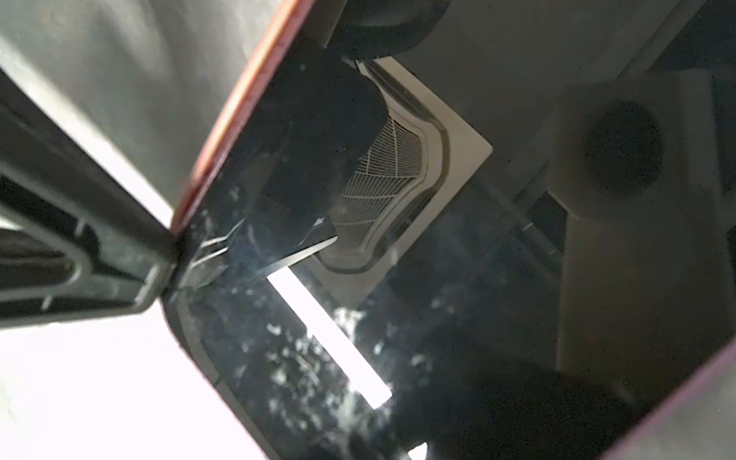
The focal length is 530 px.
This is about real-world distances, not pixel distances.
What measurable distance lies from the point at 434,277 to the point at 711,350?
42mm

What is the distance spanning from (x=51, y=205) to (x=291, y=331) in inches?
1.91

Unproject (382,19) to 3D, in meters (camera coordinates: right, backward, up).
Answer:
(0.003, -0.091, 0.034)

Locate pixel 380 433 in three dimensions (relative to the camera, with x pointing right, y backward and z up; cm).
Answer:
(0.2, -10.1, -3.6)

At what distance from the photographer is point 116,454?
13.8cm

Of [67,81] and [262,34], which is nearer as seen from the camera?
[262,34]

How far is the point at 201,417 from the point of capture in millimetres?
123

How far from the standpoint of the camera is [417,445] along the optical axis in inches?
3.88

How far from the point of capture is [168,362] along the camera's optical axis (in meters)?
0.124

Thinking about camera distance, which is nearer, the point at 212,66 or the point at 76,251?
the point at 76,251

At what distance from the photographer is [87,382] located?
13.7cm

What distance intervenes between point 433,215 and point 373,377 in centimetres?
3.1

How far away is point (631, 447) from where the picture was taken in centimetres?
8.5

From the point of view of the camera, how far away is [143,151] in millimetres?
115

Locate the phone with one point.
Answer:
(520, 246)

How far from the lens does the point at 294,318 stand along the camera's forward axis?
0.107 m

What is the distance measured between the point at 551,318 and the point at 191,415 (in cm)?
8.3
